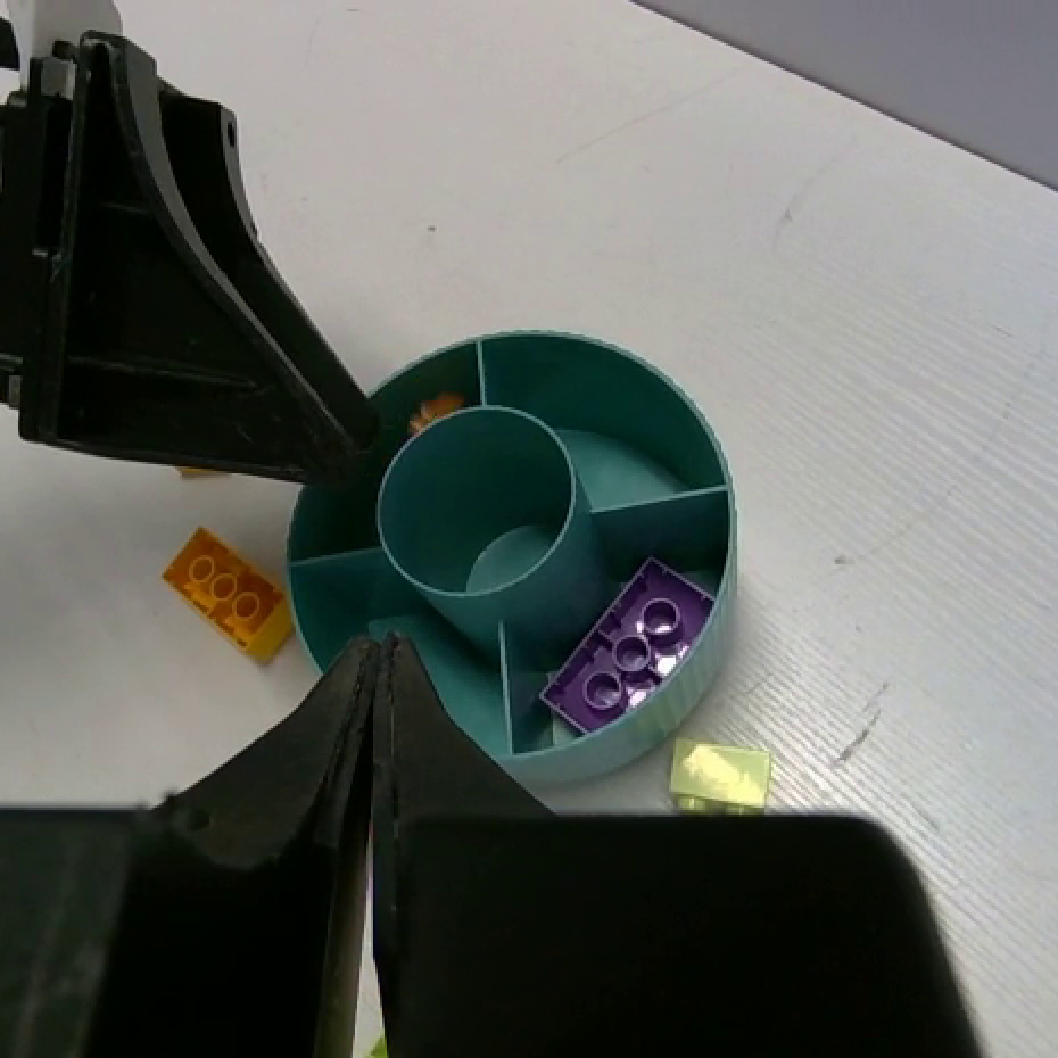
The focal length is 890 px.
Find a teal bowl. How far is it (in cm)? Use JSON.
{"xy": [488, 535], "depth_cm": 35.2}
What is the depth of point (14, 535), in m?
0.490
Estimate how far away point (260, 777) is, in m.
0.088
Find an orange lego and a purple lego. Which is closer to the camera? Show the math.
Orange lego: pixel (208, 574), depth ≈ 41.6 cm
Purple lego: pixel (642, 635), depth ≈ 29.6 cm
Depths: 29.6 < 41.6
Answer: purple lego
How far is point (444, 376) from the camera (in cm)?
32.9
